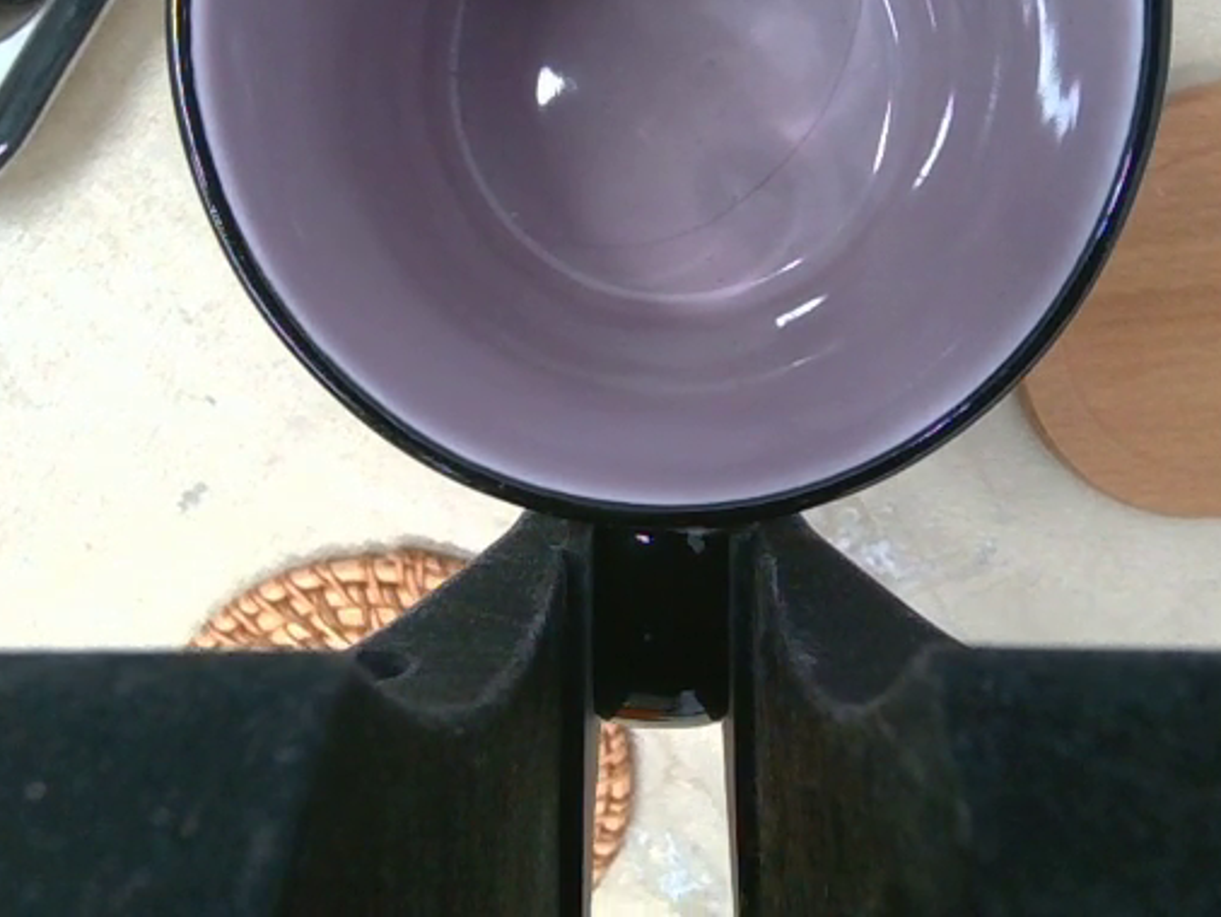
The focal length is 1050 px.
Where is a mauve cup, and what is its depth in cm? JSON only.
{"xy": [672, 42], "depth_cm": 14.4}
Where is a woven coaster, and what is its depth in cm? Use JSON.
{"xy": [317, 609], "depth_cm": 22.6}
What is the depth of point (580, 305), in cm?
13.7
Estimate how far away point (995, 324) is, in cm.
10.4
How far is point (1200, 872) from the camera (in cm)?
3.0
